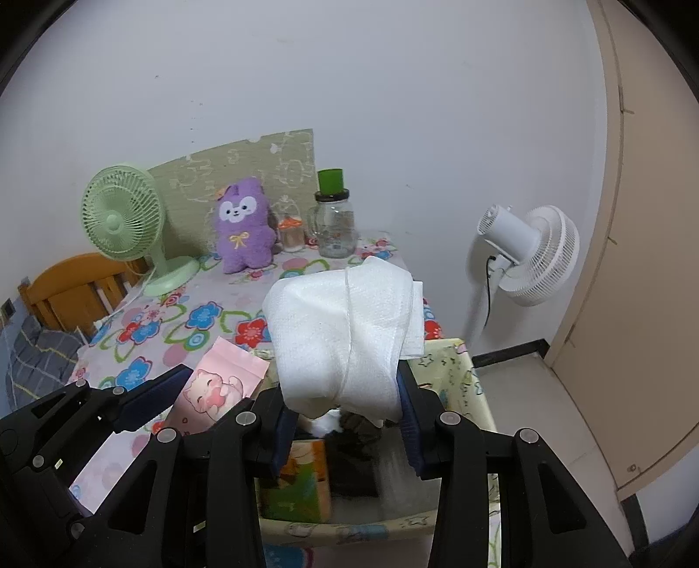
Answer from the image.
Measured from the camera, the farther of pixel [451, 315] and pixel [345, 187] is pixel [451, 315].
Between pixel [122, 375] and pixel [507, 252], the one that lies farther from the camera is pixel [507, 252].
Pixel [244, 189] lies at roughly 22.0 in from the camera.
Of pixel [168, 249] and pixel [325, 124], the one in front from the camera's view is pixel [325, 124].
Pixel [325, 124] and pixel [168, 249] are 21.6 in apart.
